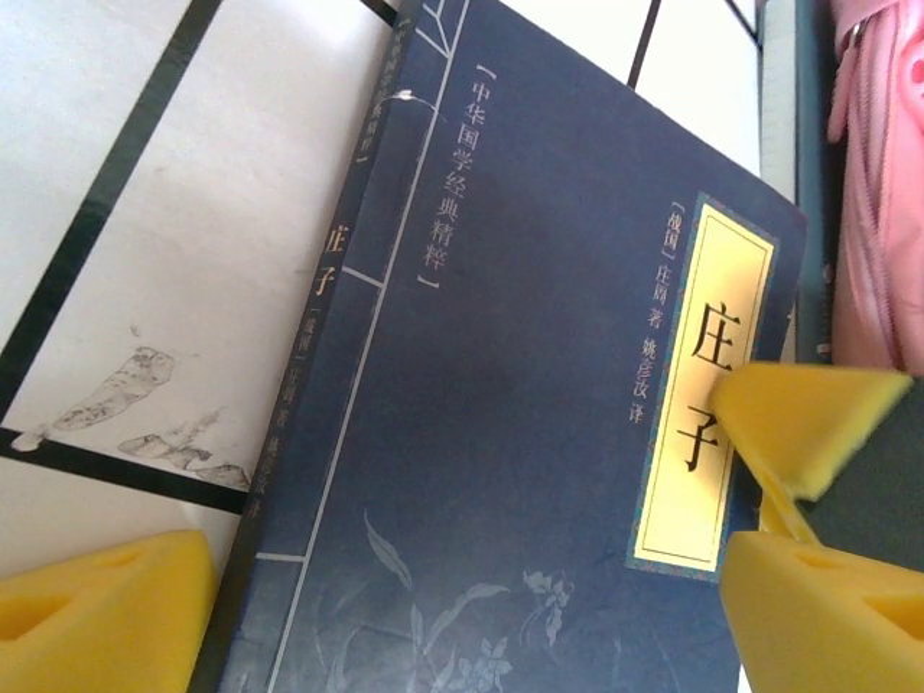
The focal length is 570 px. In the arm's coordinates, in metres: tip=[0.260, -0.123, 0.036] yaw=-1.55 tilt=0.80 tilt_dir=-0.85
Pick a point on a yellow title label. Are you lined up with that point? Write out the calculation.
Yellow title label: pixel (703, 391)
Going straight down, the gripper lands at: (416, 536)
Offset right in the image ≈ 0.082 m
Offset up in the image ≈ 0.024 m
Image right, in the arm's axes = (cos(yaw), sin(yaw)) = (cos(-1.55), sin(-1.55)) = (0.021, -1.000)
Image up, in the arm's axes = (-sin(yaw), cos(yaw)) = (1.000, 0.021)
Move = offset right × image right + offset up × image up = 0.082 × (0.021, -1.000) + 0.024 × (1.000, 0.021) = (0.026, -0.081) m
New position = tip + move = (0.260, -0.123) + (0.026, -0.081) = (0.286, -0.204) m
Distance to move = √(0.026² + (-0.081)²) = 0.085 m
Lined up (within 0.02 m)? 0.085 ≥ 0.02, so no
